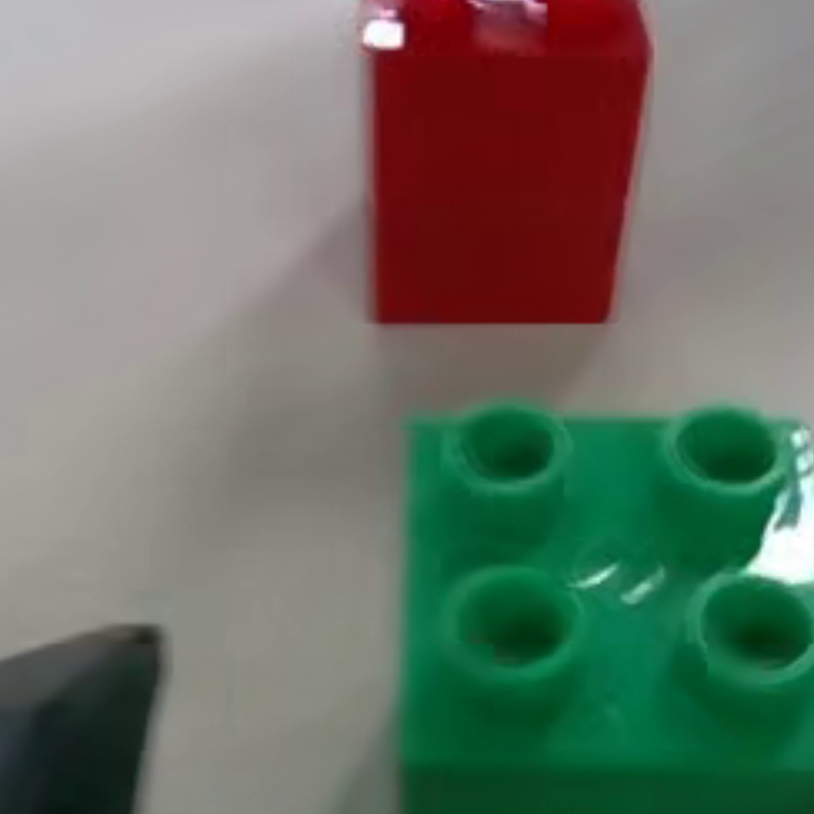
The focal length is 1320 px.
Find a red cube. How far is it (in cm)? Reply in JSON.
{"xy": [508, 115], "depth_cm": 14.8}
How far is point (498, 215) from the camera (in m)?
0.157
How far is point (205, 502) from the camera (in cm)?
14.6
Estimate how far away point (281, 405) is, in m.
0.157
